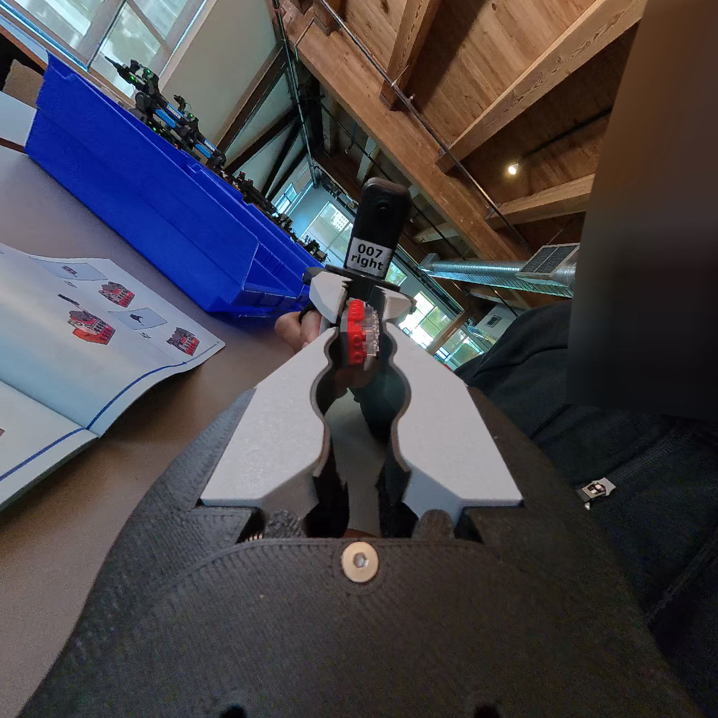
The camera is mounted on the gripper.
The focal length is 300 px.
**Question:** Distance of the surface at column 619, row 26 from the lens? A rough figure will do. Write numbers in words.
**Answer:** One hundred eighty-three centimetres

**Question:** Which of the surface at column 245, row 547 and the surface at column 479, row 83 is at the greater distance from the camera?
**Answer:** The surface at column 479, row 83

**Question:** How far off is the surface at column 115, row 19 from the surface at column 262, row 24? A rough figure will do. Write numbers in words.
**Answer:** Two hundred eleven centimetres

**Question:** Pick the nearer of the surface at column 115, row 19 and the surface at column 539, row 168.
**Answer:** The surface at column 115, row 19

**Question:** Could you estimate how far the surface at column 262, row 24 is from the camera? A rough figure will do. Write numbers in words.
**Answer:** Three hundred ninety-one centimetres

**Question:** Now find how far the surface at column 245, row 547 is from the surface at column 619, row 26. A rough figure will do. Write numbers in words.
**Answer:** Three hundred sixteen centimetres

